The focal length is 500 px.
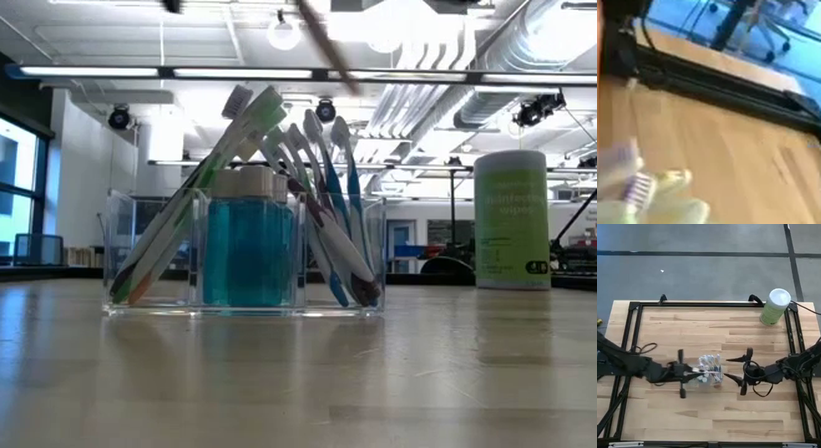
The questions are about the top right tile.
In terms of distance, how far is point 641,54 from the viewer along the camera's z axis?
675 mm

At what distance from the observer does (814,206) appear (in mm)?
612

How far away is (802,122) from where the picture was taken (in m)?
0.757

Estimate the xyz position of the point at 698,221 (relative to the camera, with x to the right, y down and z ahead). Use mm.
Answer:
(-6, 51, 236)

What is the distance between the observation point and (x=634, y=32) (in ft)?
2.262

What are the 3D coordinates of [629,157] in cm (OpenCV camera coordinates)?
(-3.9, 2.2, 23.8)

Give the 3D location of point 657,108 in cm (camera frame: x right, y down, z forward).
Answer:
(-6.6, -0.4, 61.5)

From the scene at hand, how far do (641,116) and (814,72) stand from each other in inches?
125.46

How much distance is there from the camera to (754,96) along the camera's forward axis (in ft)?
2.470

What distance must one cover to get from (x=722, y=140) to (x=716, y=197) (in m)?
0.112

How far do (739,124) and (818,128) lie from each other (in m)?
0.146

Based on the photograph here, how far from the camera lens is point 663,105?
62.8 centimetres

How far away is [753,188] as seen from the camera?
1.896ft

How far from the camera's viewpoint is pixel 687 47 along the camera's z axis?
800 mm

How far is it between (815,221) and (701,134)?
0.548 feet

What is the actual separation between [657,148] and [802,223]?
0.182 m

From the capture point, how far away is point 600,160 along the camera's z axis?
245 millimetres
